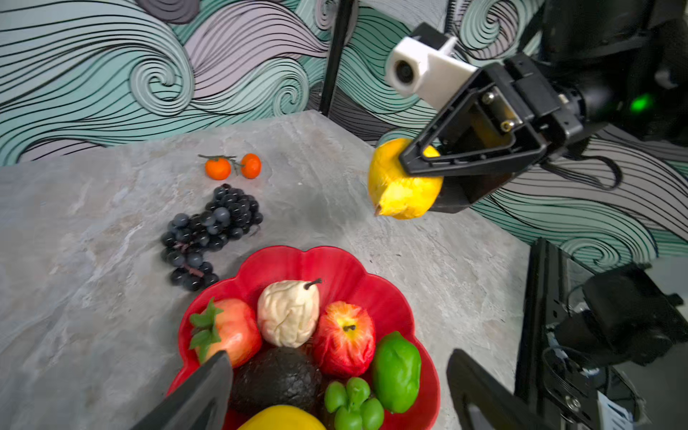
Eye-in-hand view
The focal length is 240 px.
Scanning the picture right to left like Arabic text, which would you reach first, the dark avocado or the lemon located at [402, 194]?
the lemon

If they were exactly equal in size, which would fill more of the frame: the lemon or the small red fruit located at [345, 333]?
the lemon

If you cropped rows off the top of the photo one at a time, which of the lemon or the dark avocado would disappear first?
the lemon

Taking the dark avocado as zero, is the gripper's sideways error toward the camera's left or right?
right

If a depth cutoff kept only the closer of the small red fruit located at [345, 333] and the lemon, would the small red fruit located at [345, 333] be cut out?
yes

